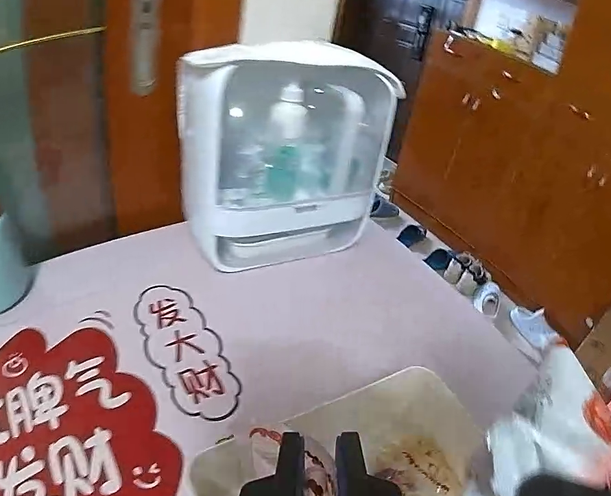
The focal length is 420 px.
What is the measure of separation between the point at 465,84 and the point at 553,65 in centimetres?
44.9

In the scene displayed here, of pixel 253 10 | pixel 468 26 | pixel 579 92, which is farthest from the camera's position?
pixel 468 26

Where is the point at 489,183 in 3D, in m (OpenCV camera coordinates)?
(0.861, -0.340, 1.870)

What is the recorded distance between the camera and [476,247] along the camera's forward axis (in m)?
2.002

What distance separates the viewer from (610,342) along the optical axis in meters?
1.257

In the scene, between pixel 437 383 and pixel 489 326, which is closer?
pixel 437 383

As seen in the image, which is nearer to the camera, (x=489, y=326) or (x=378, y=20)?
(x=489, y=326)

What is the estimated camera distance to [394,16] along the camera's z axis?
265.0 centimetres

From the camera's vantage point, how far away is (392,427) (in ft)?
1.289

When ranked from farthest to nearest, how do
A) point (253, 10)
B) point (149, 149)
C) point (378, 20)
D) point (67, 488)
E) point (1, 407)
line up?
point (378, 20), point (149, 149), point (253, 10), point (1, 407), point (67, 488)

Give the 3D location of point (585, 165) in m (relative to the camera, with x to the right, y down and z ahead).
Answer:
(1.122, -0.401, 1.437)

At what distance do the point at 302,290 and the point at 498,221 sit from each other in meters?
1.598

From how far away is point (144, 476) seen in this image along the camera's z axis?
0.329m

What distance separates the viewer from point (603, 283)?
4.774 ft

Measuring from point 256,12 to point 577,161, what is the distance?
1.485 m

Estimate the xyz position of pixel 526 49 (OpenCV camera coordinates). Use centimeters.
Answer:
(97.4, -96.3, 158.9)

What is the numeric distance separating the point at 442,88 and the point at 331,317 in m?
1.802

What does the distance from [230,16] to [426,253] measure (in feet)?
5.595

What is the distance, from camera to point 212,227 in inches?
20.51

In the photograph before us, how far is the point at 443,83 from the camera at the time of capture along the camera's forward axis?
1.942m

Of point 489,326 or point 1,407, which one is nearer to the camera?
point 1,407

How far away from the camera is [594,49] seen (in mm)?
1261

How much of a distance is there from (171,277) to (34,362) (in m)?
0.219
